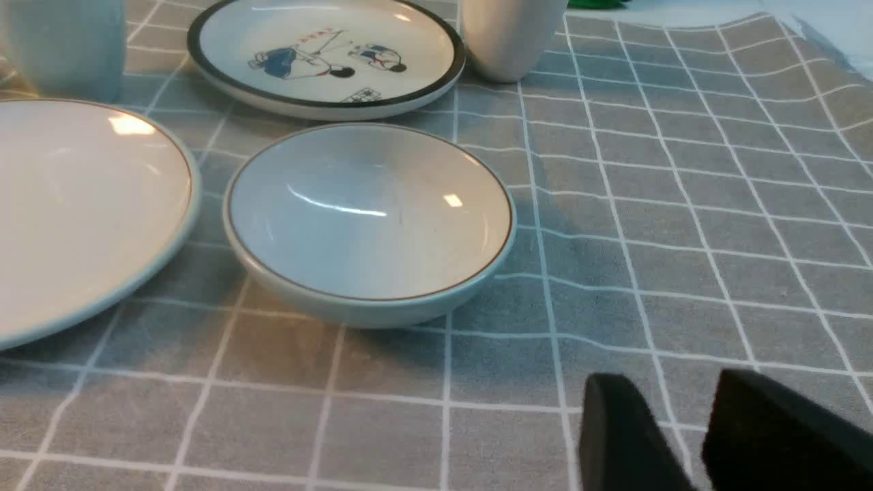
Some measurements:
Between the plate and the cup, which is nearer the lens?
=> the plate
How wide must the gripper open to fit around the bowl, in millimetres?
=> 127 millimetres
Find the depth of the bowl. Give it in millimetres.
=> 322 millimetres
